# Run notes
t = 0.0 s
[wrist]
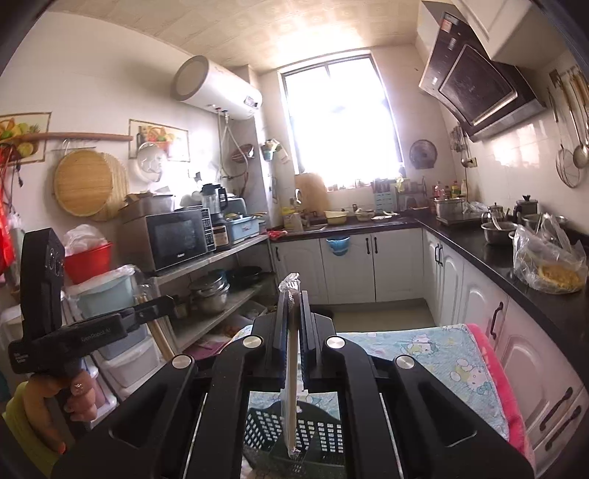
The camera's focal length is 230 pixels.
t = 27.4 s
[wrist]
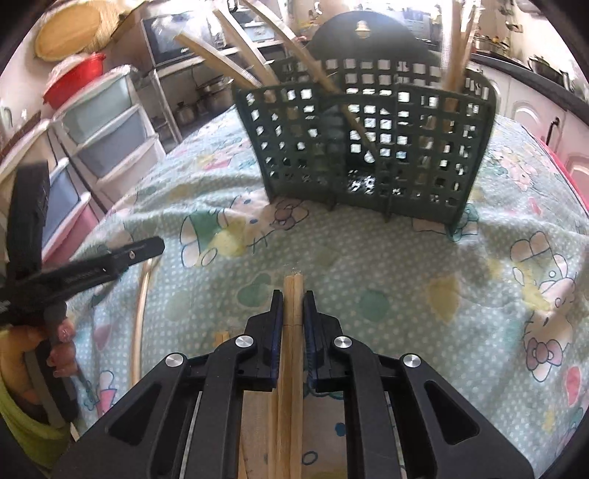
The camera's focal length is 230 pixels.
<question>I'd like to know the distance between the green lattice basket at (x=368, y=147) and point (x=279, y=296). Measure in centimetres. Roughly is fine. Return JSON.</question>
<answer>{"estimate_cm": 11}</answer>
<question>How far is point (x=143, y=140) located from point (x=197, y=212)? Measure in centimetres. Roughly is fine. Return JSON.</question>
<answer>{"estimate_cm": 79}</answer>
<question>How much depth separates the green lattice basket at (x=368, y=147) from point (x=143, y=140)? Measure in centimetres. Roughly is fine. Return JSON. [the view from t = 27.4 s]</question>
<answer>{"estimate_cm": 55}</answer>
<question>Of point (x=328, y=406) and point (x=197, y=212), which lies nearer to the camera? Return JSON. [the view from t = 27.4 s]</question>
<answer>{"estimate": "point (x=328, y=406)"}</answer>
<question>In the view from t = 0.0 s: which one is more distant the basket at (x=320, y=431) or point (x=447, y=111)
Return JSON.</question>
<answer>{"estimate": "point (x=447, y=111)"}</answer>
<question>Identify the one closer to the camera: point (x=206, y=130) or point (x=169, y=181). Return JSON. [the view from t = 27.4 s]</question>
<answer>{"estimate": "point (x=169, y=181)"}</answer>
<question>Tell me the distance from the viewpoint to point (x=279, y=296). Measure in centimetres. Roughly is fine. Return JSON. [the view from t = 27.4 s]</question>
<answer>{"estimate_cm": 11}</answer>
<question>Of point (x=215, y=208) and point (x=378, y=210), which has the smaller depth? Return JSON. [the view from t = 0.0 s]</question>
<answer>{"estimate": "point (x=215, y=208)"}</answer>
